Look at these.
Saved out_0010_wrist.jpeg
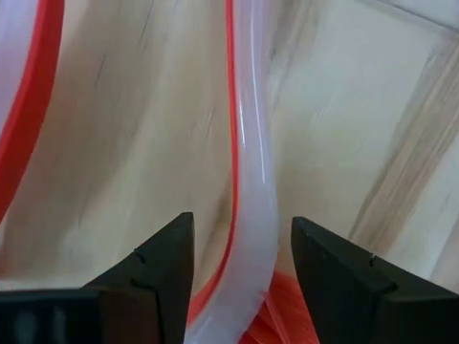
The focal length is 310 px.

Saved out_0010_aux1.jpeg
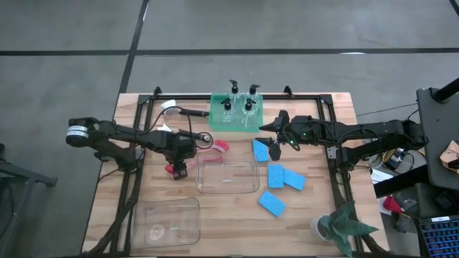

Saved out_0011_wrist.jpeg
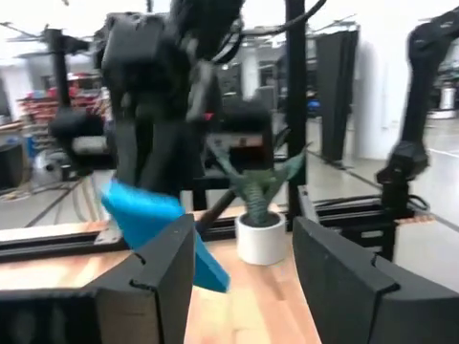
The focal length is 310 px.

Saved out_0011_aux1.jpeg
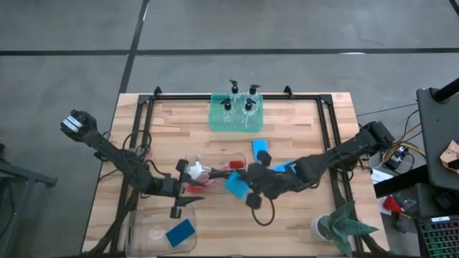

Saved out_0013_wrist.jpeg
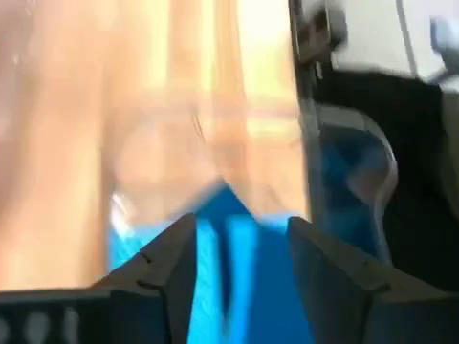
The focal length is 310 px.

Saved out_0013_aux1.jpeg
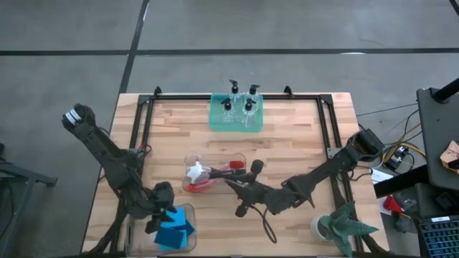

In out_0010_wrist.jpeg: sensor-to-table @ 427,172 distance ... 150 millimetres.
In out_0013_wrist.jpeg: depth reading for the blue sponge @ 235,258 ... 238 millimetres.
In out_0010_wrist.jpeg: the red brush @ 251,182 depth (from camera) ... 121 millimetres.
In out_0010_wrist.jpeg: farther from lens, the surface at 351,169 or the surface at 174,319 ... The surface at 351,169.
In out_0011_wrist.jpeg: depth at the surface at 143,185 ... 237 millimetres.
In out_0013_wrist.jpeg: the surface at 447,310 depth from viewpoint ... 43 millimetres.
